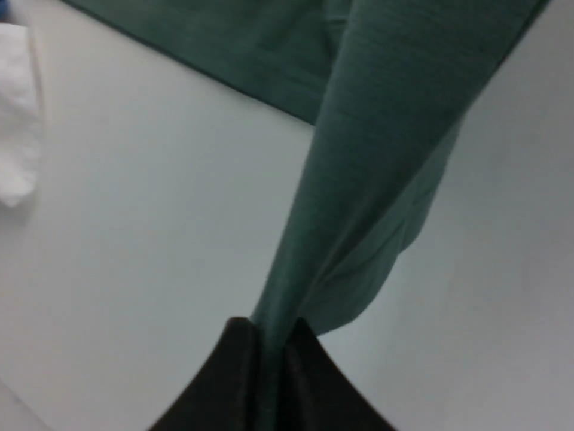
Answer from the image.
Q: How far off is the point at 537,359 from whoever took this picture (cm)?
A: 26.3 cm.
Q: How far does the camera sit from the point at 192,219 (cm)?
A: 35.0 cm.
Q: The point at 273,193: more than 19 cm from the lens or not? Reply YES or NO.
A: YES.
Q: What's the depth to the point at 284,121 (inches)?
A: 11.7 in.
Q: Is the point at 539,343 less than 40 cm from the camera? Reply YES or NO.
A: YES.
